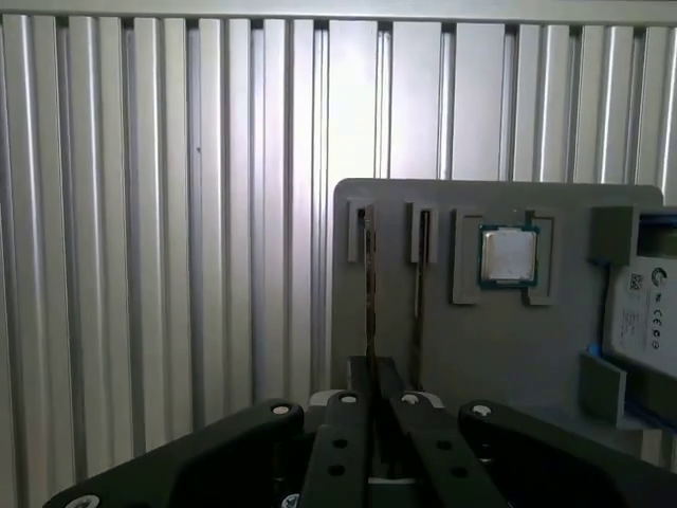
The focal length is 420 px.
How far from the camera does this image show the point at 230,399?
27.4 cm

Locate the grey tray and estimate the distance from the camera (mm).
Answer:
[497,359], 263 mm

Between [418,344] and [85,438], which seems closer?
[418,344]

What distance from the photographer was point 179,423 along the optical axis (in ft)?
0.904

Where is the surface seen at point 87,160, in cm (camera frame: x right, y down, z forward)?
(-15.8, -6.2, 25.9)

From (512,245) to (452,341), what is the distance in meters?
0.069

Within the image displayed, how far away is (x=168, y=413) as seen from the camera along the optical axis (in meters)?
0.276

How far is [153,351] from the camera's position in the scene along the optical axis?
0.271 m

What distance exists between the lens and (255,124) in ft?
0.846

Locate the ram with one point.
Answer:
(369, 286)

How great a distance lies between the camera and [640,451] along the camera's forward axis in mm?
275

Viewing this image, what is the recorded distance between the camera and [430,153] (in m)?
0.259

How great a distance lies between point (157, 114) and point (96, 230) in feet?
0.270

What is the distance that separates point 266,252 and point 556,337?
19.1 centimetres

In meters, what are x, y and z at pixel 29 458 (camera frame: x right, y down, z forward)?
(-0.208, 0.134, 0.277)

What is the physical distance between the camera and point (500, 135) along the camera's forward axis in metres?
0.259

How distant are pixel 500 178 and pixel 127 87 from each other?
24.0cm
